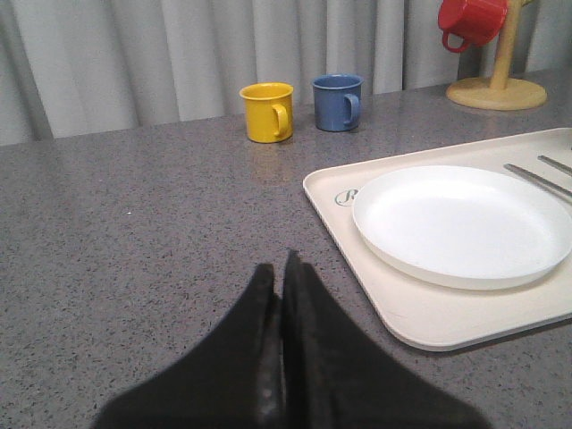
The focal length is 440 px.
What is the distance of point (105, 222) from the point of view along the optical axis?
0.469m

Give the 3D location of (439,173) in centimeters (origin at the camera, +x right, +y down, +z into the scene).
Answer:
(16.7, -2.3, 48.1)

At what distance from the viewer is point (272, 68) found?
738mm

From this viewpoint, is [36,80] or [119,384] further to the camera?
[36,80]

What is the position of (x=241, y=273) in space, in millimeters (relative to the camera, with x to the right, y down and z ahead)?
(-39, 68, 375)

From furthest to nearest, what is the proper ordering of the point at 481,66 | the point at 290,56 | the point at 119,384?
the point at 481,66 → the point at 290,56 → the point at 119,384

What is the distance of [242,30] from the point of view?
714mm

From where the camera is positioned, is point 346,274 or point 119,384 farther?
point 346,274

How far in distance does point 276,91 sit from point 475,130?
289 millimetres

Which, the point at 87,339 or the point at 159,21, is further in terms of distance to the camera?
the point at 159,21

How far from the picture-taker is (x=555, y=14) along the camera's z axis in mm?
811

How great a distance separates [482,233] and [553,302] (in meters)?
0.090

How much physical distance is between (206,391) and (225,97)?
2.376ft

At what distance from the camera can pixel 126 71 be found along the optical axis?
2.268 ft

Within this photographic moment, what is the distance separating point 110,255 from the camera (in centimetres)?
41.4

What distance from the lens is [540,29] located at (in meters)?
0.818

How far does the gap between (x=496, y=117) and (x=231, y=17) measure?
0.437m

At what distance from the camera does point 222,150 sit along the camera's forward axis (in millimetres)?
622

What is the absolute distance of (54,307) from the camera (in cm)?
35.6

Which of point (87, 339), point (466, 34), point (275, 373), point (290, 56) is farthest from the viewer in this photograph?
point (290, 56)

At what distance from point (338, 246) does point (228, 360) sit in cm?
32.2

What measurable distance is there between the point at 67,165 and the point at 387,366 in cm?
63.1

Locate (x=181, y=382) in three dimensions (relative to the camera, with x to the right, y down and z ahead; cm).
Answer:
(-1.5, 2.7, 6.4)
